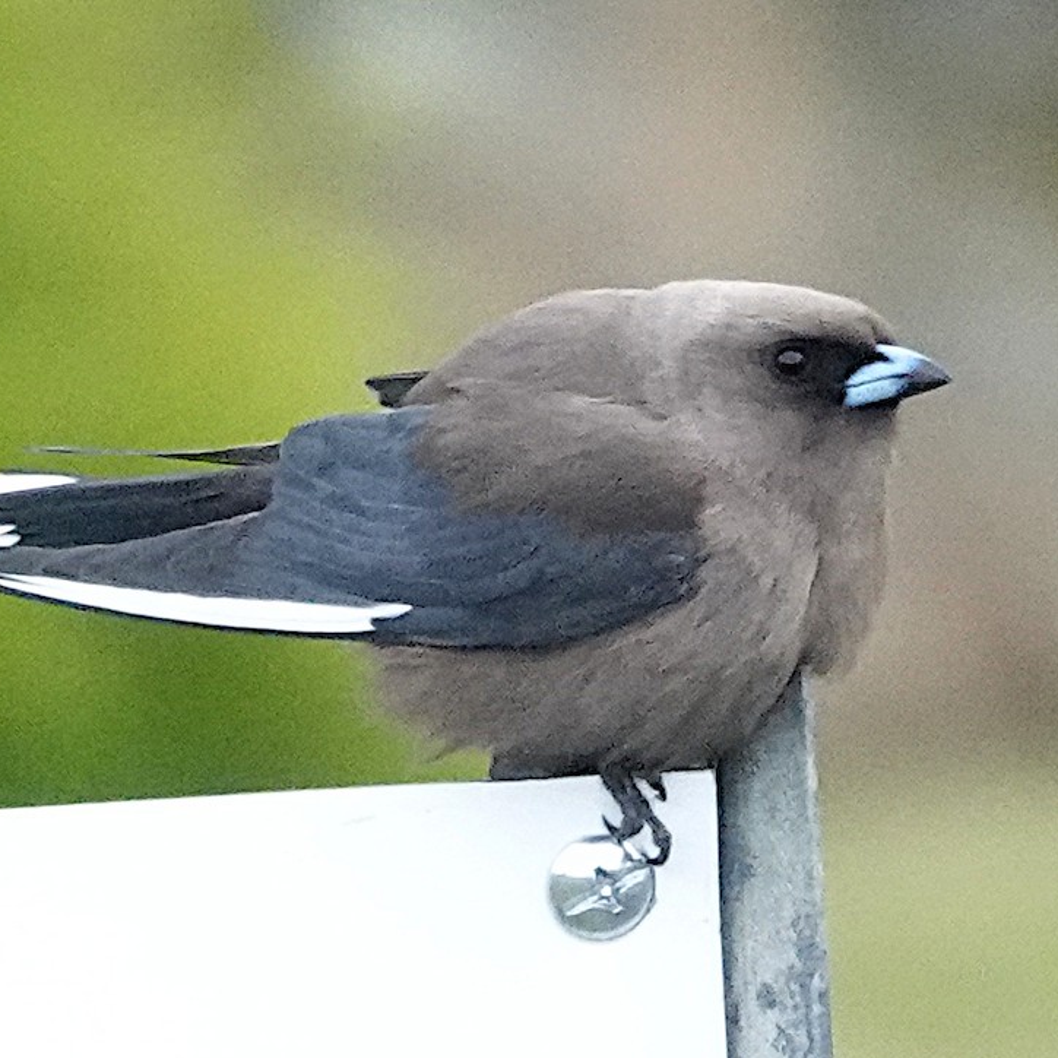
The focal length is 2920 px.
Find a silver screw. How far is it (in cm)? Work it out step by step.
Position in the image: (599, 889)
Endpoints: (550, 864), (649, 909)
Apparent size = √((649 − 550)² + (909 − 864)²) = 109 px
Real size ≈ 1.5 cm
Distance = focal length × real size ÷ apparent size = 2920 × 1.5 ÷ 109 = 40.2 cm
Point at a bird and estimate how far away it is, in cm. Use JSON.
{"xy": [531, 526], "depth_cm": 41.5}
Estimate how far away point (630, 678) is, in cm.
40.6
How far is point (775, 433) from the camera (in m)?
0.416
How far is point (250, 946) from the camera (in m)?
0.398
